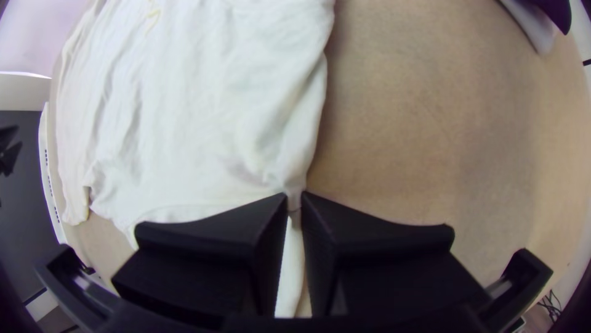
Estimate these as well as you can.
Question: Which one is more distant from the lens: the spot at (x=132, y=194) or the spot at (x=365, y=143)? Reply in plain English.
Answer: Given the spot at (x=132, y=194) and the spot at (x=365, y=143), the farther one from the lens is the spot at (x=132, y=194).

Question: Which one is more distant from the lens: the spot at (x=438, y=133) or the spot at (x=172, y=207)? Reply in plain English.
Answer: Given the spot at (x=438, y=133) and the spot at (x=172, y=207), the farther one from the lens is the spot at (x=172, y=207).

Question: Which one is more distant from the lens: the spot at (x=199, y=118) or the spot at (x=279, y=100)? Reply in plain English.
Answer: Given the spot at (x=199, y=118) and the spot at (x=279, y=100), the farther one from the lens is the spot at (x=199, y=118).

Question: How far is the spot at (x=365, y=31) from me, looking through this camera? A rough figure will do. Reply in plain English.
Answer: Seen from the camera, the spot at (x=365, y=31) lies at a depth of 4 inches.

